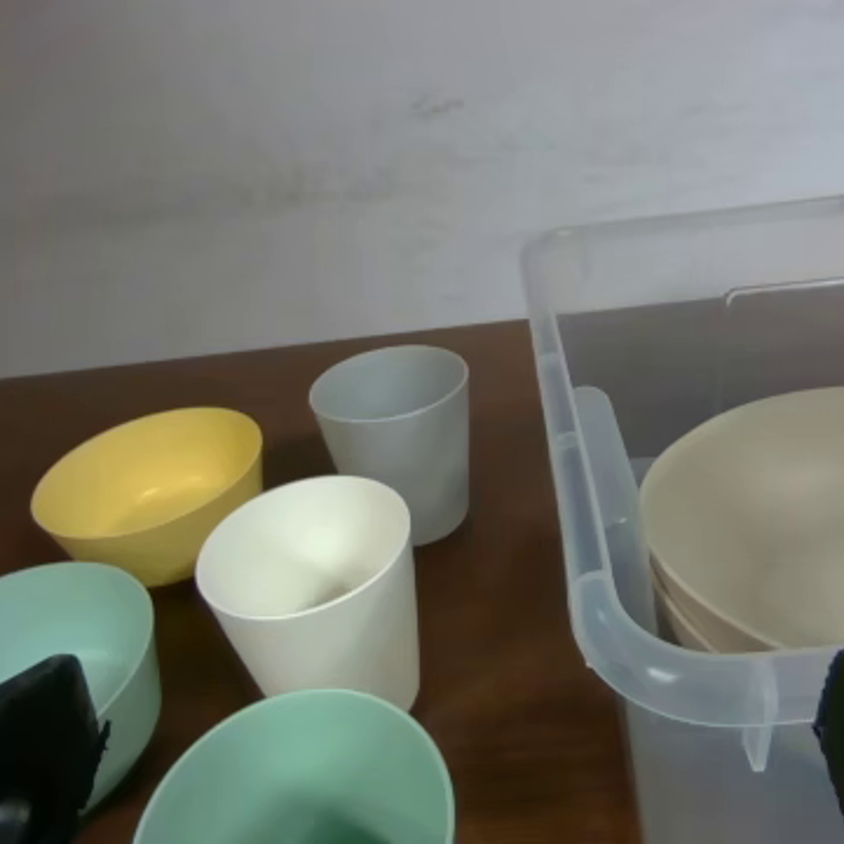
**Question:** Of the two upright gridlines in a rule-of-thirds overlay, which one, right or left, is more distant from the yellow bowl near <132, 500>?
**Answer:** right

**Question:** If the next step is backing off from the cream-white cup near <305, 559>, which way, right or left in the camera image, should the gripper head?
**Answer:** right

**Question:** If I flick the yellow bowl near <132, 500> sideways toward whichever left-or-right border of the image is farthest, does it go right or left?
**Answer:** right

